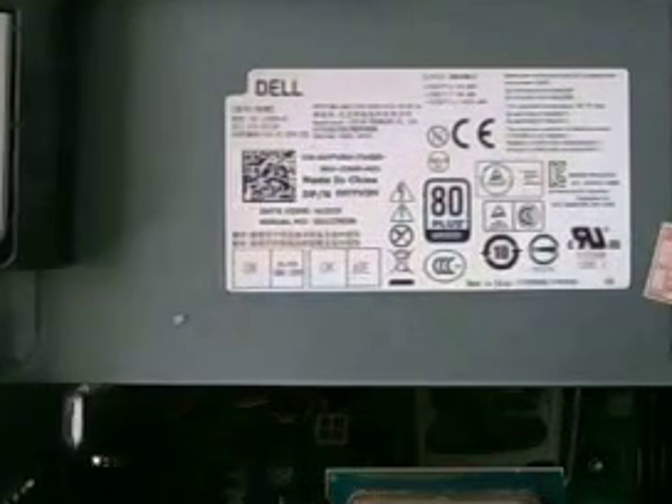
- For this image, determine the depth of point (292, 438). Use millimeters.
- 333mm.
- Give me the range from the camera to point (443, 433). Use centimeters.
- About 33.1cm.
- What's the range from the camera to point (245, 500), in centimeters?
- It's 33.8cm away.
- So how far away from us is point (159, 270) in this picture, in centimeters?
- It's roughly 18.9cm from the lens.
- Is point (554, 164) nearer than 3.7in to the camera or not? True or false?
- False.
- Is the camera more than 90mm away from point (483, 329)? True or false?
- True.
